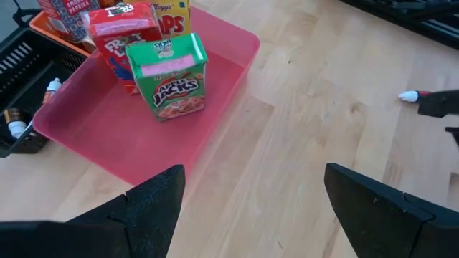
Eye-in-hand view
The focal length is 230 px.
1. Follow the gripper's pointing line: does it get within 5 centimeters of the green carton at column 168, row 61? Answer yes or no.
No.
2. Sideways, where's the black basket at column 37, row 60 compared to the fingertips? I need it in cm.
29.8 centimeters to the left.
3. What move in the plane perpendicular to the gripper's axis makes the tool tip face the red carton at column 123, row 24 head-on? I need it in cm.
12.3 centimeters to the left, then 7.8 centimeters up.
4. Looking at this photo, what's the depth of the red carton at column 123, row 24? I need it in cm.
24.1 centimeters.
5. Is the separation between the pink plastic tray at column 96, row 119 and the tool tip below 23 centimeters? Answer yes or no.
No.
6. Compute the up-down displacement of the black basket from the gripper's pointing axis in the end effector's frame. I need it in cm.
3.8 centimeters up.
7. What's the approach-axis offset to the green carton at column 168, row 61 from the fingertips? I need it in cm.
15.2 centimeters.
8. How far must I push the gripper forward so the fingertips line up with the black basket? I need it in cm.
25.8 centimeters.
